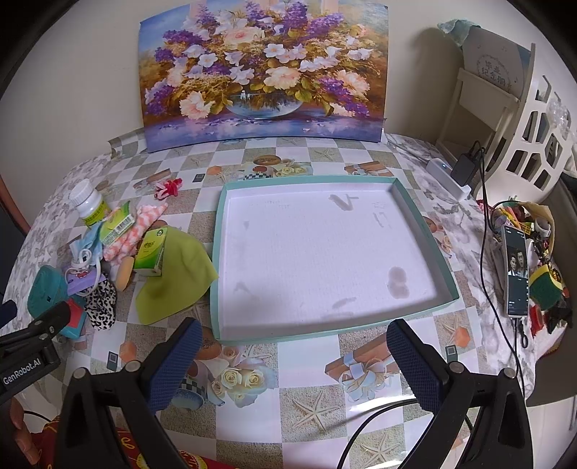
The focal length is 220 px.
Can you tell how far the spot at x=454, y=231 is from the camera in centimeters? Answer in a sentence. It's about 32.1 cm away.
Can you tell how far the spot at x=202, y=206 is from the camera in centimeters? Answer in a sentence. It's about 33.4 cm away.
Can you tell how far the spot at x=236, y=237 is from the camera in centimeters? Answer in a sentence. It's about 29.7 cm away.
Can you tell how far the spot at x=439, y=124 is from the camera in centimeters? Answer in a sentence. It's about 49.1 cm away.
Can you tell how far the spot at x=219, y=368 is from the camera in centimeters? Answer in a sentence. It's about 20.5 cm away.
